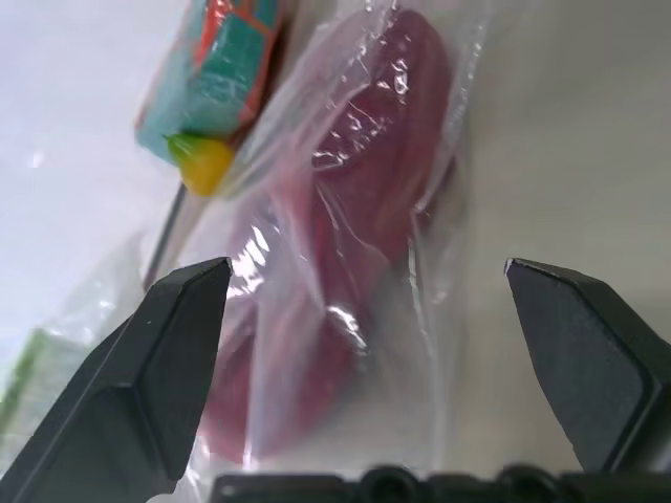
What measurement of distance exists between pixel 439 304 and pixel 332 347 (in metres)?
0.04

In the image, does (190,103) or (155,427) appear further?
(190,103)

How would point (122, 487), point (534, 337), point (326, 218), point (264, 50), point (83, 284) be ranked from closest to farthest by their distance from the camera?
1. point (122, 487)
2. point (534, 337)
3. point (326, 218)
4. point (264, 50)
5. point (83, 284)

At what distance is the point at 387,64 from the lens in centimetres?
14.5

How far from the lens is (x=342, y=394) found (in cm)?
14.8

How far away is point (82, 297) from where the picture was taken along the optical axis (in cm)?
53.1

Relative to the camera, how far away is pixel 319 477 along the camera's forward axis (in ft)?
0.17

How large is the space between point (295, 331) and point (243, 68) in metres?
0.30

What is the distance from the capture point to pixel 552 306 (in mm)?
83

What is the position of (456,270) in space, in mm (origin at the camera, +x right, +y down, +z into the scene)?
(40, 6, 137)

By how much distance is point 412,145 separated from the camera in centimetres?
14.1

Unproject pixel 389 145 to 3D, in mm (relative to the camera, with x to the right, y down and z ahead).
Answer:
(18, -36, 137)

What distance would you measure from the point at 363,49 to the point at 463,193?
0.06 meters

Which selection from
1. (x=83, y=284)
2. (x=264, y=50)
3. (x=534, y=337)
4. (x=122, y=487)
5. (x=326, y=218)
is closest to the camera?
(x=122, y=487)

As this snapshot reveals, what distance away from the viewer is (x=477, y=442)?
4.24 inches

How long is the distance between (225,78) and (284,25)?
0.08 metres

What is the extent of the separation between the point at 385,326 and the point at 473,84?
0.10 metres

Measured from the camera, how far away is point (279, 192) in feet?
0.45

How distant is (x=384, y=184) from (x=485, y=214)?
0.117 feet

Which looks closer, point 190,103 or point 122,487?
point 122,487

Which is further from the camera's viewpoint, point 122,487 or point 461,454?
point 461,454

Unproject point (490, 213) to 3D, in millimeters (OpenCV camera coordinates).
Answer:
(51, -13, 136)

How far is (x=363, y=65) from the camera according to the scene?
145mm
